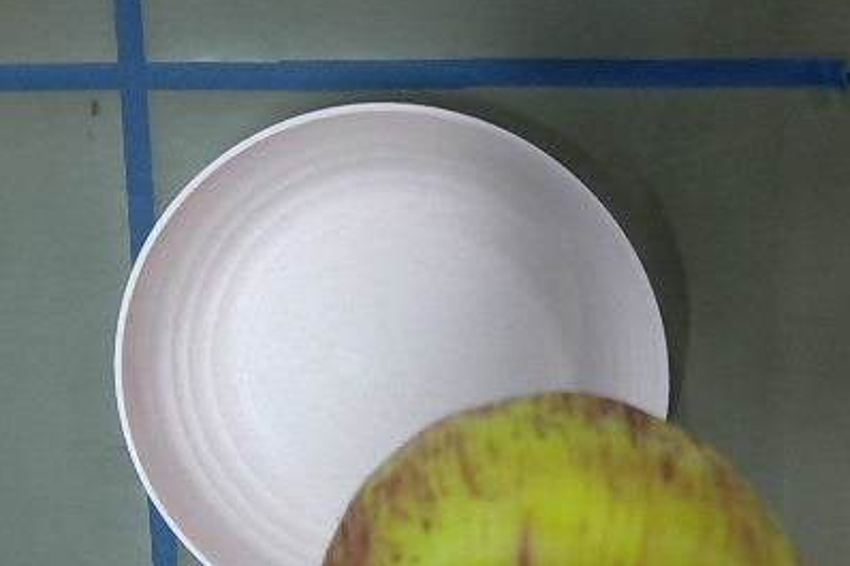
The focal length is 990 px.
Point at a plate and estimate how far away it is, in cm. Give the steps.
Pixel: (383, 268)
Opposite edges: (132, 454), (596, 199)
Size in pixels = sqrt((596 - 132)**2 + (454 - 199)**2) = 529 px
Real size ~ 19.3 cm
Distance from the camera = focal length * real size / size in pixels = 990 * 19.3 / 529 = 36.1 cm
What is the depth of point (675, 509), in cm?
12.4
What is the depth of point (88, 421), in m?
0.39
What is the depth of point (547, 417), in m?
0.14
